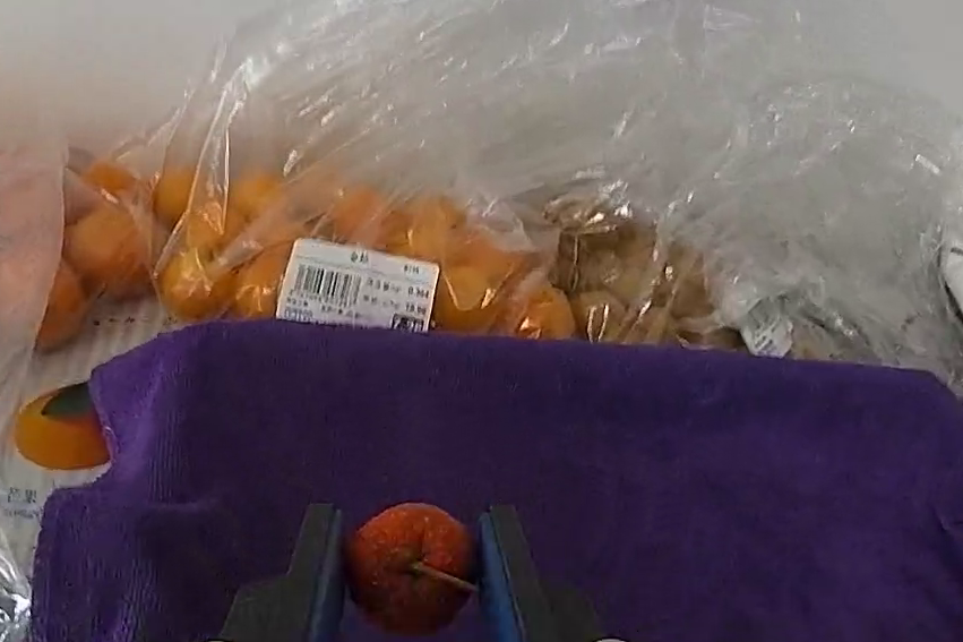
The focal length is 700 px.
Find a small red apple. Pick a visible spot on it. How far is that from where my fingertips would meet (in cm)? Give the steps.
Where the fingertips would meet: pixel (407, 529), depth ≈ 13.1 cm
Small red apple: pixel (410, 562), depth ≈ 11.1 cm
Forward = object depth − fingertip depth = 11.1 − 13.1 = -2.0 cm
Right of the fingertips ≈ 0.0 cm
Down from the fingertips ≈ 0.0 cm
Distance = √(forward² + right² + down²) = √((-2.0)² + 0.0² + 0.0²) = 2.0 cm
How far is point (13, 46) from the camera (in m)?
0.266
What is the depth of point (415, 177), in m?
0.282
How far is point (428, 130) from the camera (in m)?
0.279
